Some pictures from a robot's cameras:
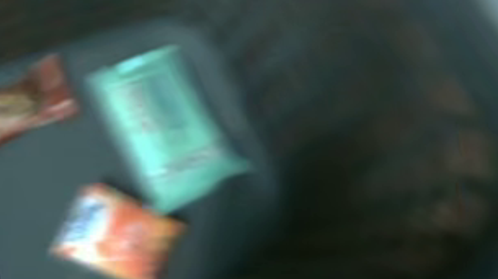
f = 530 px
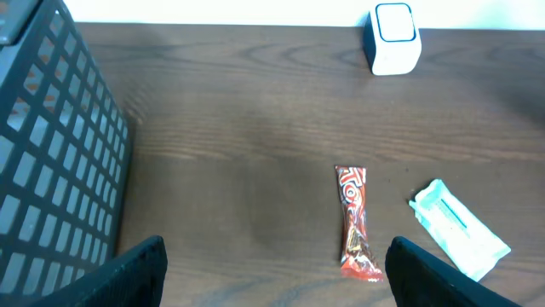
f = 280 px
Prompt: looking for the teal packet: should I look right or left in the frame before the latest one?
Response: left

